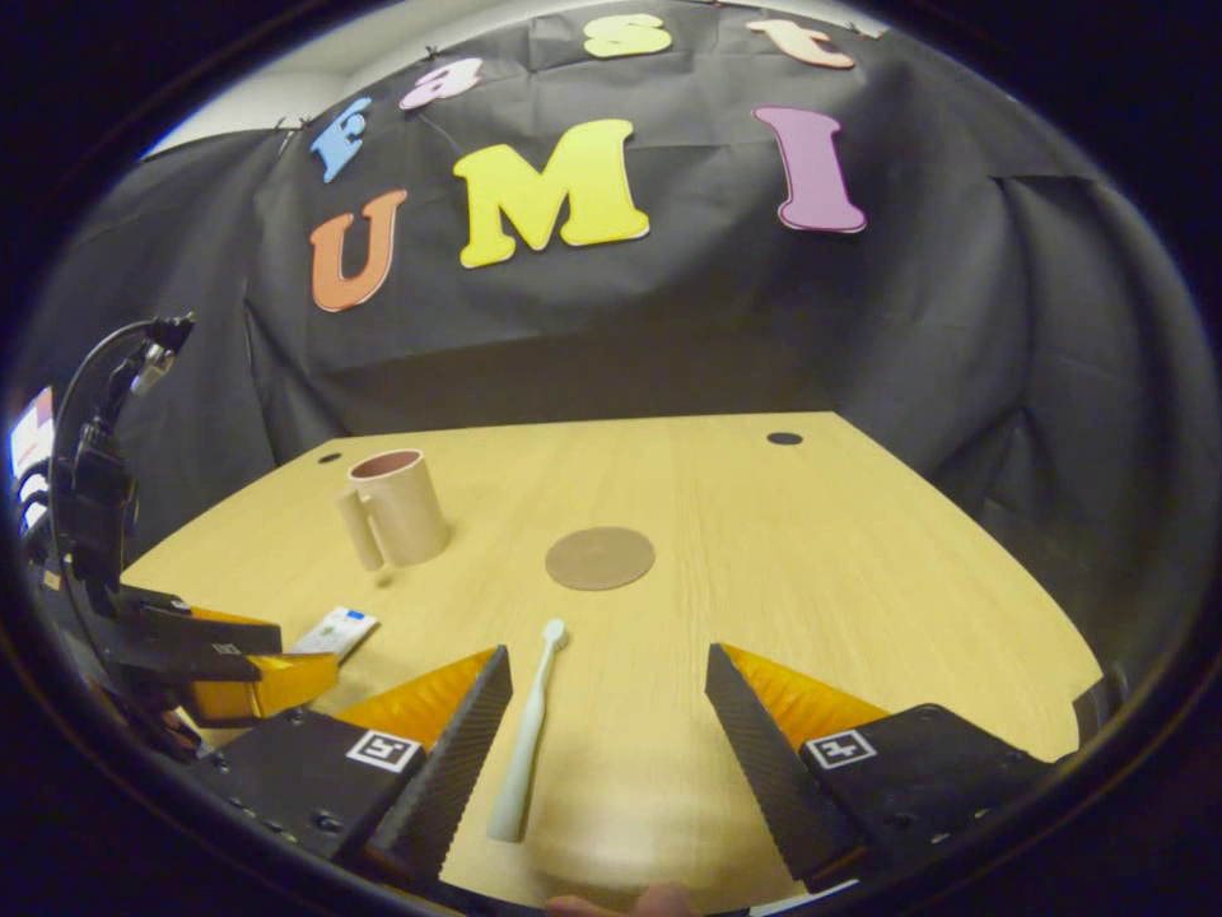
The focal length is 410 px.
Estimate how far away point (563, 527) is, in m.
0.394
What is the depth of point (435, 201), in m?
0.610
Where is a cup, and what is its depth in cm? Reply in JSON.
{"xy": [390, 501], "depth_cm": 31.8}
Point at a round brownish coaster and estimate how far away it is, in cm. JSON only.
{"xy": [600, 558], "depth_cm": 33.7}
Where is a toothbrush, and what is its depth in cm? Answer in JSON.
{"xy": [521, 762], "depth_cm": 14.8}
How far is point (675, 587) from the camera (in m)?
0.293
